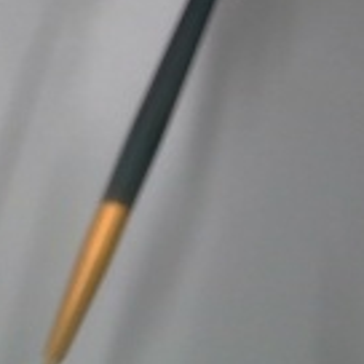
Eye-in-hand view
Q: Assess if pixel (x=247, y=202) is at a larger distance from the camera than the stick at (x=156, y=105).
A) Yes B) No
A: A
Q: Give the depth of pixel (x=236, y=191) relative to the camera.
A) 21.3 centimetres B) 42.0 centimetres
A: A
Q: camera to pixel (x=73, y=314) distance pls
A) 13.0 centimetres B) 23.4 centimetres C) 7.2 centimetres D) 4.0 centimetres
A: A
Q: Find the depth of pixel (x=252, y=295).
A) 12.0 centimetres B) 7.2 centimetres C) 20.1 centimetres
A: C
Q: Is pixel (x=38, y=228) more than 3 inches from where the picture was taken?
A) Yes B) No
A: A
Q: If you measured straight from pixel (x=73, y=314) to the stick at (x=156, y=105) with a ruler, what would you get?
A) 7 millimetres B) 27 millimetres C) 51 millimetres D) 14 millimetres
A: C
